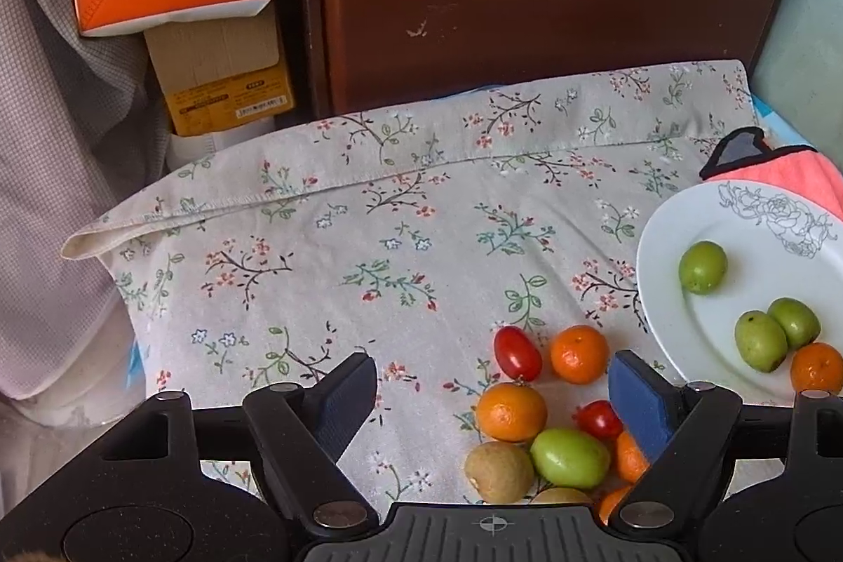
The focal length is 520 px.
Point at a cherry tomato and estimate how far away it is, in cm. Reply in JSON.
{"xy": [517, 353], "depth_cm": 24.7}
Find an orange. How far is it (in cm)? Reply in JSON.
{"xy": [579, 353], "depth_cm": 24.2}
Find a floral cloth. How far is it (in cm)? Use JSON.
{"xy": [369, 257], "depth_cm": 29.9}
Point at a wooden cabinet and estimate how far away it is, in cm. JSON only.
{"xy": [551, 18], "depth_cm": 37.2}
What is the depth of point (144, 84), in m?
0.401
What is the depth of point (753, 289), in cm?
30.0
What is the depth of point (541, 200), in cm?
34.4
